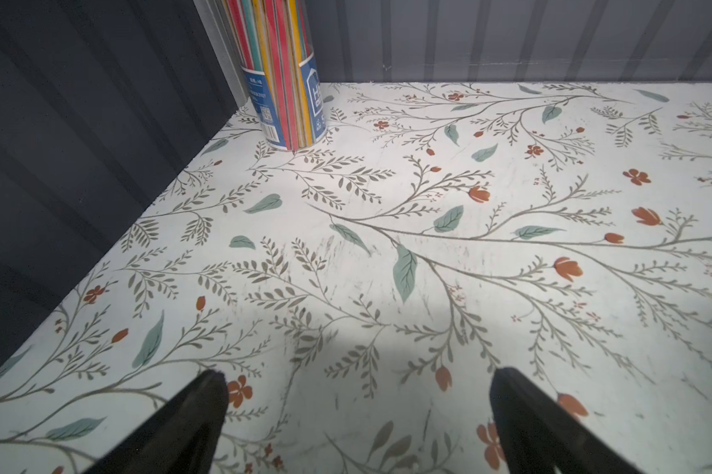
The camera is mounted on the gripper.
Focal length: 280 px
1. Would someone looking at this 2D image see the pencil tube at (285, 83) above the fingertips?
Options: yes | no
yes
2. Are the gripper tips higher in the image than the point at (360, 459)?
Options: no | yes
yes
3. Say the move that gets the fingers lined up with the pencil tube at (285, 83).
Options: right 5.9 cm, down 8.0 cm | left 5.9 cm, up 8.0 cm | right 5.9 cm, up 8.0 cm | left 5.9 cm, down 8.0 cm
left 5.9 cm, up 8.0 cm
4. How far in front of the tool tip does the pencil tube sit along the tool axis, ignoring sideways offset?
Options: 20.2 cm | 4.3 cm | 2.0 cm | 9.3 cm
20.2 cm
